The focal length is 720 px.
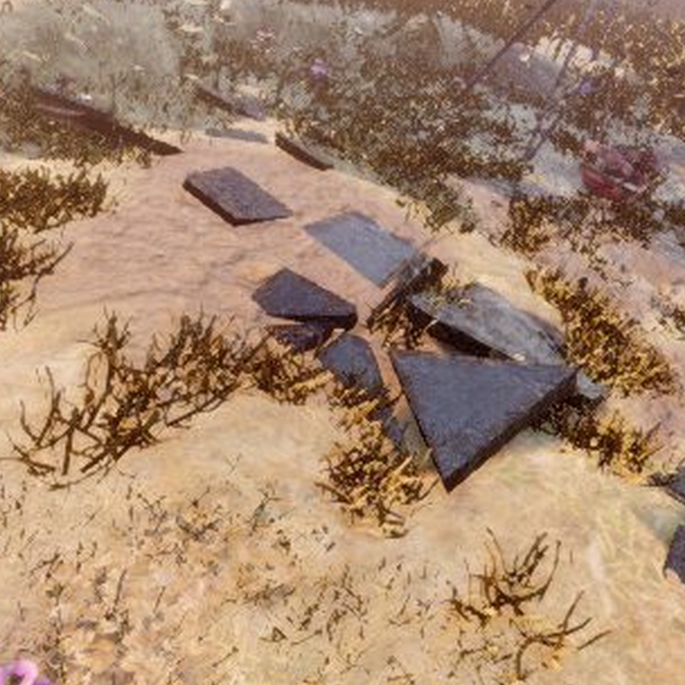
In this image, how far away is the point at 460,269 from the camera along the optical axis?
9.70 m

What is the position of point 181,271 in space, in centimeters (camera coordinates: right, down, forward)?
(-172, -86, 843)

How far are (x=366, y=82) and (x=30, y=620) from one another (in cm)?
1437

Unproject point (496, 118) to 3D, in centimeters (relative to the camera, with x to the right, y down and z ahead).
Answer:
(376, -549, 1668)

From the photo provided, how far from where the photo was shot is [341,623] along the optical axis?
5.03 meters

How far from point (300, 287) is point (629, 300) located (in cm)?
505

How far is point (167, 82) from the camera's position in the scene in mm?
13873

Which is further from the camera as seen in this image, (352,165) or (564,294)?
(352,165)

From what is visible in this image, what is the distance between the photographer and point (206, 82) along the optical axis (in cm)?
1375

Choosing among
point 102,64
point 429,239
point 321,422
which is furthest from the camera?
point 102,64

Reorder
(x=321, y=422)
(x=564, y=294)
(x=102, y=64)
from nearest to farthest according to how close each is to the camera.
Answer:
(x=321, y=422)
(x=564, y=294)
(x=102, y=64)

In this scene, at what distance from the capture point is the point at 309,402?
6957 mm

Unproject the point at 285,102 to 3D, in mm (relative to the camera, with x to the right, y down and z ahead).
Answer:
(-1141, -4874, 14328)

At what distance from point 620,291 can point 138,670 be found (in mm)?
8199

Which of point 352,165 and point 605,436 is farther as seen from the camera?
point 352,165

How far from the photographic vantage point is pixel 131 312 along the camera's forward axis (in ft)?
23.5

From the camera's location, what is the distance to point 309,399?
6.99 meters

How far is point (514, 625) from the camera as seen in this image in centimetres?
537

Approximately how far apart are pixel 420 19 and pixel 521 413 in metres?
17.6

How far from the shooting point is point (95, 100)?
11.5 metres

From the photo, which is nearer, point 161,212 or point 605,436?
point 605,436

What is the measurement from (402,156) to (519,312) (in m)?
4.70

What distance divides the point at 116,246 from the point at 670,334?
7018mm
